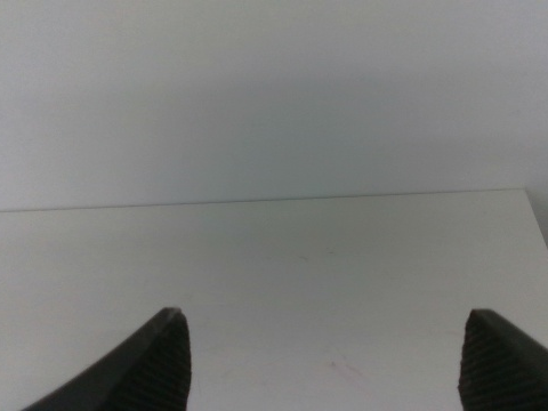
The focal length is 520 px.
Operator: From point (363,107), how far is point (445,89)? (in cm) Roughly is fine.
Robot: 9 cm
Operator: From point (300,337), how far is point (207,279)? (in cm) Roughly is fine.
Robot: 13 cm
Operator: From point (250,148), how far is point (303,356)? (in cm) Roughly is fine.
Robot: 24 cm
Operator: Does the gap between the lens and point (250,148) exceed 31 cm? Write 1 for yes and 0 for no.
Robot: 1
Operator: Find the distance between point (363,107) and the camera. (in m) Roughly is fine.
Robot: 0.54 m
